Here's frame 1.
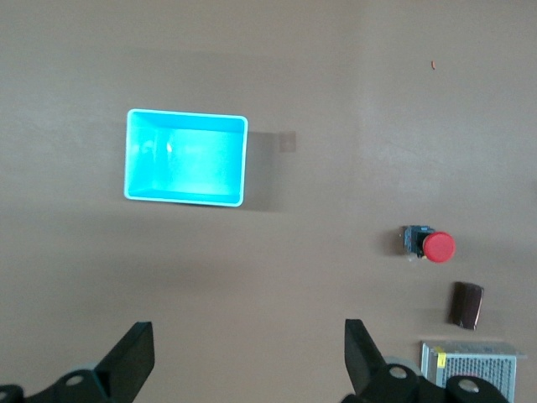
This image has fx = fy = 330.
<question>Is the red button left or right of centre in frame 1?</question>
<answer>Right.</answer>
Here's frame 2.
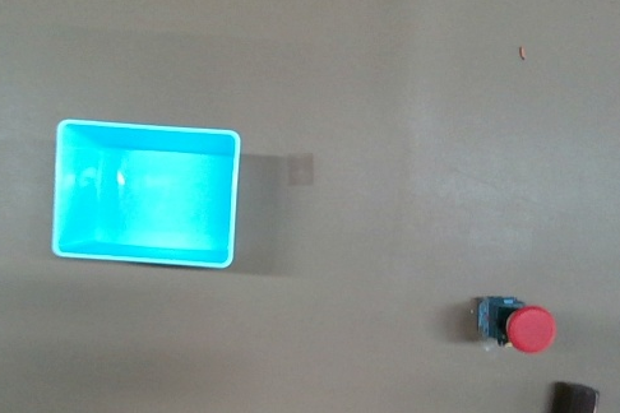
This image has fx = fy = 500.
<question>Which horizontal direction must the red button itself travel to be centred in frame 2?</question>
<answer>Left.</answer>
